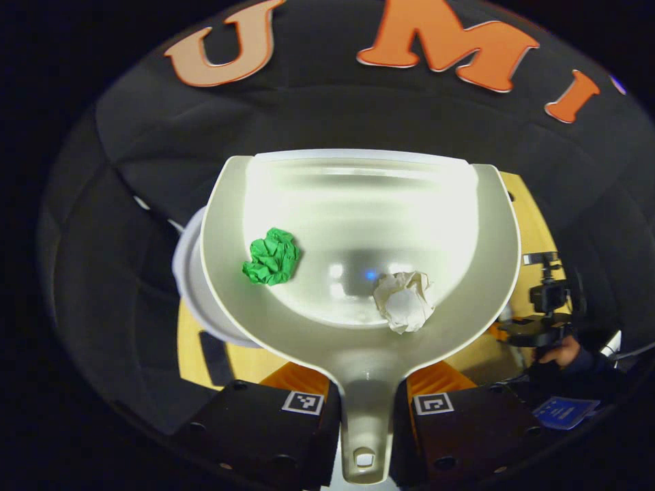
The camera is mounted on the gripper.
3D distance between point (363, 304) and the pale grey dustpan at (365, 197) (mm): 86
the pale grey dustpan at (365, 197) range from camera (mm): 153
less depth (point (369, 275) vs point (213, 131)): point (369, 275)
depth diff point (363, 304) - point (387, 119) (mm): -240
